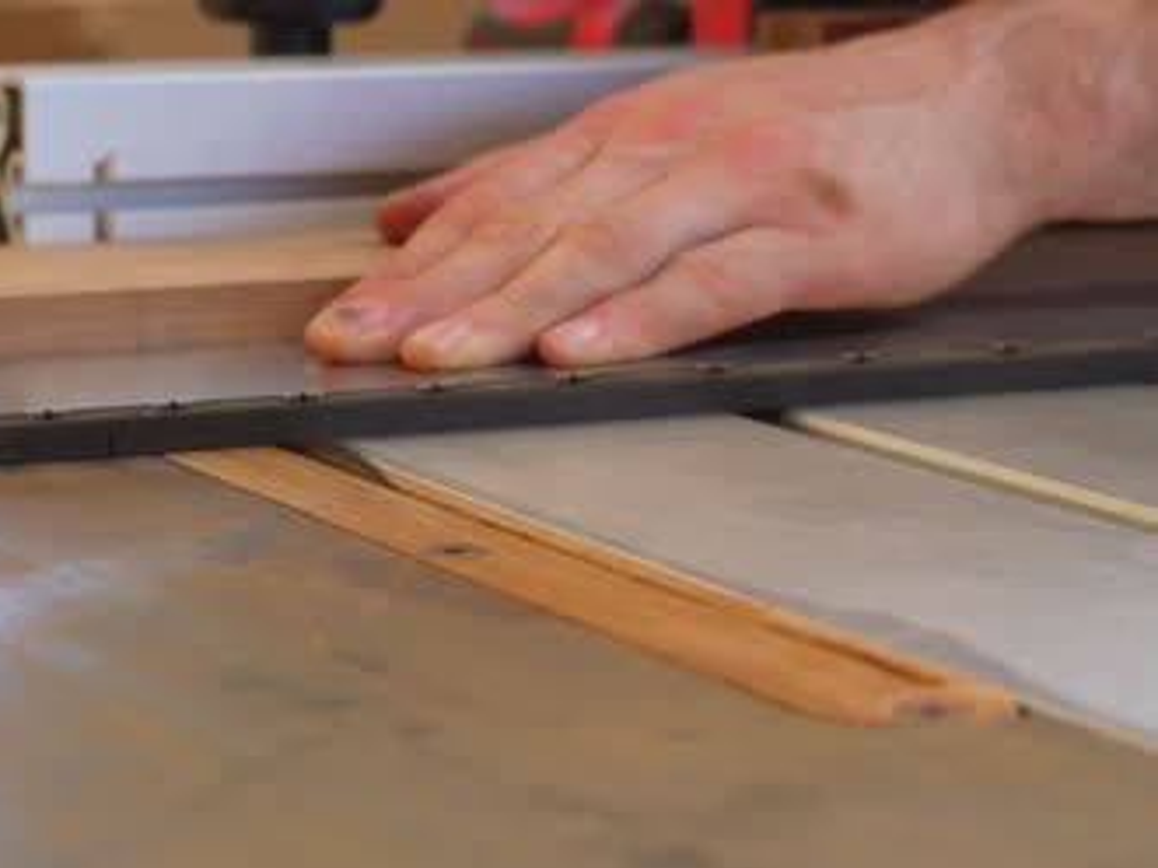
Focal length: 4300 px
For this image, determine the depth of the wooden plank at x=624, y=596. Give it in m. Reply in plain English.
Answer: The wooden plank at x=624, y=596 appears at a camera distance of 0.898 metres.
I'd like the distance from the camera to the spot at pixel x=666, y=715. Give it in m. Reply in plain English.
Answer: Looking through the camera, the spot at pixel x=666, y=715 is about 0.824 metres away.
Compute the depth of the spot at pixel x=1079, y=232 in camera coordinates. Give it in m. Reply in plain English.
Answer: The z-distance from the camera to the spot at pixel x=1079, y=232 is 1.283 metres.
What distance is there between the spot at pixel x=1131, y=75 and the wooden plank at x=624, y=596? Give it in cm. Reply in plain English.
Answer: A string stretched from the spot at pixel x=1131, y=75 to the wooden plank at x=624, y=596 would measure 42.3 centimetres.
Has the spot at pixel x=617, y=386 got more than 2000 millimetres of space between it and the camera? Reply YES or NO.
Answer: NO
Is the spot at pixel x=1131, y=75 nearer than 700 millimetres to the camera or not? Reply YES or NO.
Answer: NO
